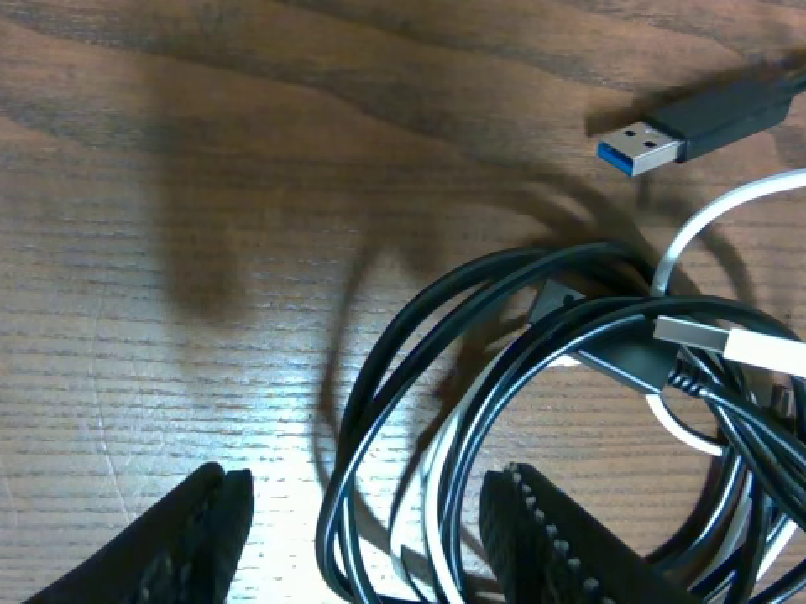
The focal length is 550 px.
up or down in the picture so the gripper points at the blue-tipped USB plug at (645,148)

up

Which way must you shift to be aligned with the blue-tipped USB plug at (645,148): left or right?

right

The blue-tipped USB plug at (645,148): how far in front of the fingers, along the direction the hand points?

roughly 4.7cm

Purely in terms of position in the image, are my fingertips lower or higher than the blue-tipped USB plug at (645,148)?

lower

